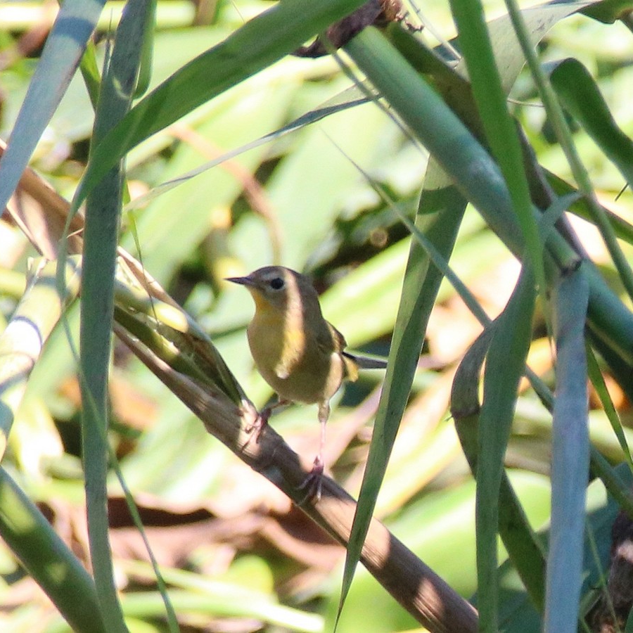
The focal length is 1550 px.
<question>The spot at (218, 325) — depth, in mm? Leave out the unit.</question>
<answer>646</answer>
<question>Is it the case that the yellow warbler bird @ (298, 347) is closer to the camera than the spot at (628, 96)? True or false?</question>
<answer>true</answer>
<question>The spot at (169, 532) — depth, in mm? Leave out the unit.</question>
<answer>541</answer>
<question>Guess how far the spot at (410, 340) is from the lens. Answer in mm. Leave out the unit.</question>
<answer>334</answer>
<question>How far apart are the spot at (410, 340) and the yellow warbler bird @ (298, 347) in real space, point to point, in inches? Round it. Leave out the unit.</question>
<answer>10</answer>
